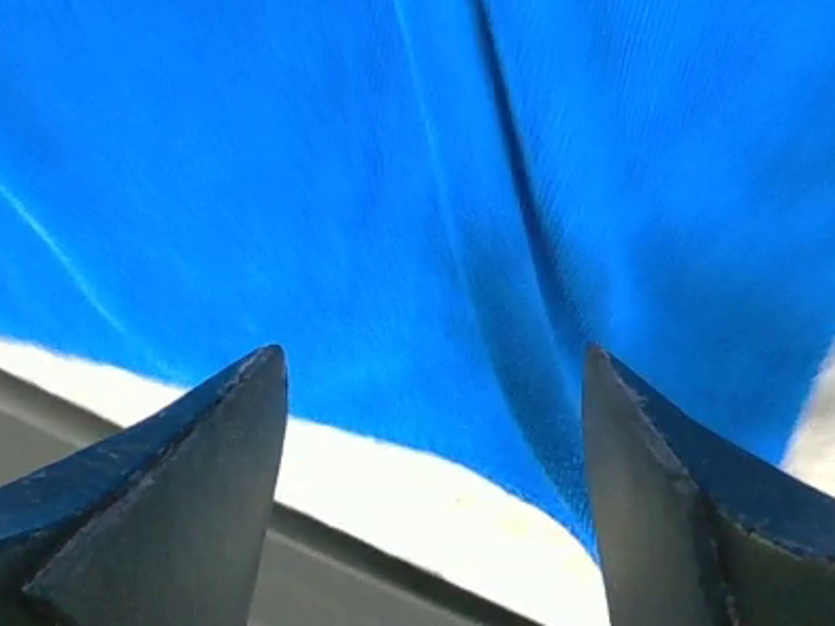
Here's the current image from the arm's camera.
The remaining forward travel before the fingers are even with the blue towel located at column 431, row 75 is 5.9 centimetres.
